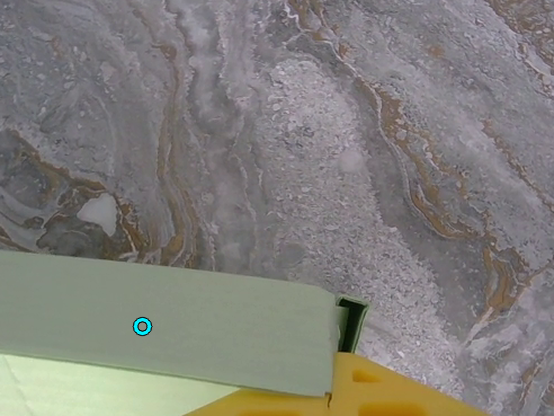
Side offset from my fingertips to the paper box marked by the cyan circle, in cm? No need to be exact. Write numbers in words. Four centimetres to the left
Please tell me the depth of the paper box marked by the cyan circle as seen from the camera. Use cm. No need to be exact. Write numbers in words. Nine centimetres
